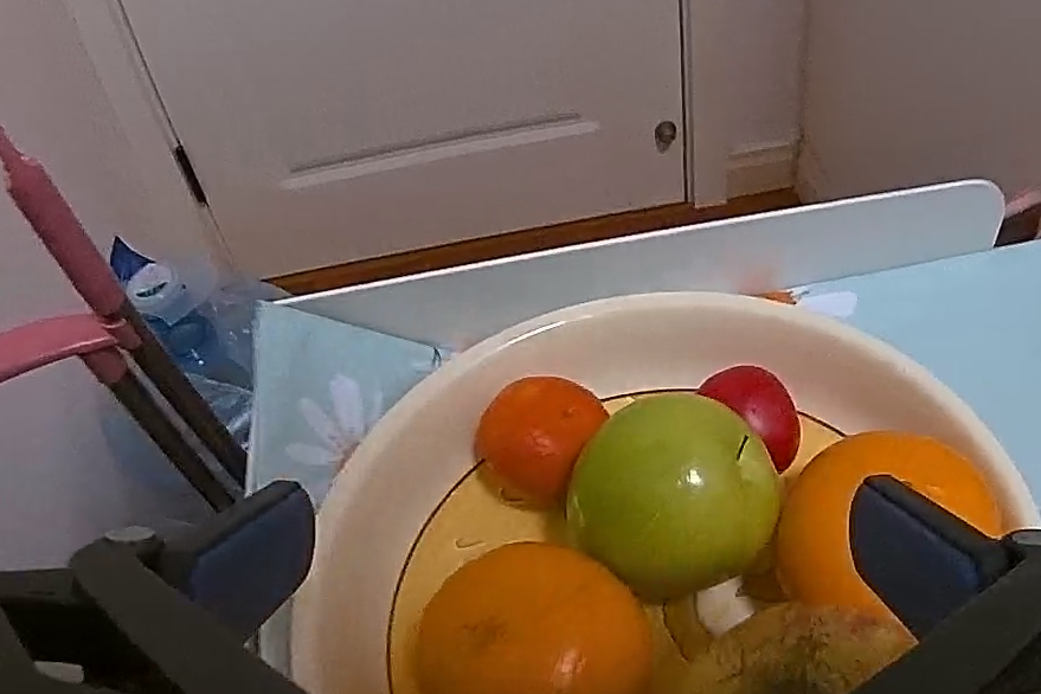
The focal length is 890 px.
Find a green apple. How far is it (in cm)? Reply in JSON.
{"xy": [672, 494], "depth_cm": 21.1}
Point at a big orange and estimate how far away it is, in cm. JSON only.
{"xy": [815, 515], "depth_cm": 20.9}
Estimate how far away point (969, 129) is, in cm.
85.8
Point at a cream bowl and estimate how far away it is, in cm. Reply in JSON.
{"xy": [358, 500], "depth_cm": 24.2}
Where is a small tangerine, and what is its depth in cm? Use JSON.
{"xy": [541, 435], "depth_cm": 24.8}
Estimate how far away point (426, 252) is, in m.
1.455
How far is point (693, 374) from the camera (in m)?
0.284
